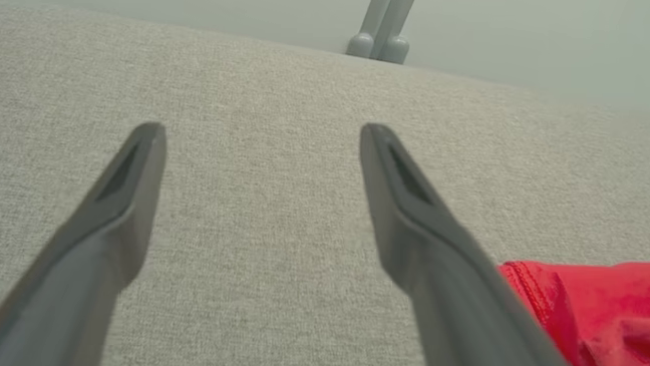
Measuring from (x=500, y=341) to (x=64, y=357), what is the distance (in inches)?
2.25

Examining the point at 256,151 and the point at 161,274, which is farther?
the point at 256,151

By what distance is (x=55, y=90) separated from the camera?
274 mm

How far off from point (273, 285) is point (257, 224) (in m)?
0.034

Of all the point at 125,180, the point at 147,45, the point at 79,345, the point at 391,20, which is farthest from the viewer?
the point at 391,20

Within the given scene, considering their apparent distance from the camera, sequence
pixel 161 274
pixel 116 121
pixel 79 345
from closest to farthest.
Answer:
pixel 79 345
pixel 161 274
pixel 116 121

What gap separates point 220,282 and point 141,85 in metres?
0.152

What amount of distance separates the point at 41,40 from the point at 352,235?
0.248 meters

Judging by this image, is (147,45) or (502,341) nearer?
(502,341)

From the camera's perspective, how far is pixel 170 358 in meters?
0.195

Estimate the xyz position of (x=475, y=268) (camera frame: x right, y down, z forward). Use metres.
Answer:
(0.022, 0.012, 0.080)

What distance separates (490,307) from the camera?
0.247 feet

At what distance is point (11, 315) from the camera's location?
0.063m

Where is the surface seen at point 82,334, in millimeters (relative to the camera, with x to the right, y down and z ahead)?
(-34, 21, 67)

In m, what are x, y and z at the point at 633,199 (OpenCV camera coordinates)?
(0.208, 0.009, 0.370)

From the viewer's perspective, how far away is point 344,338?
22.6 centimetres

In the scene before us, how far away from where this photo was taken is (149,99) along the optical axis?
294mm

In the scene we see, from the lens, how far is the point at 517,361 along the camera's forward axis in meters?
0.069

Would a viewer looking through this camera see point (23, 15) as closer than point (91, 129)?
No

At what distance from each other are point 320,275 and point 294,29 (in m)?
0.577

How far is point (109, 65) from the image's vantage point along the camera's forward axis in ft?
1.013

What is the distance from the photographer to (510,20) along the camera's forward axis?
798 millimetres

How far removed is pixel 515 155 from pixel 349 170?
133mm
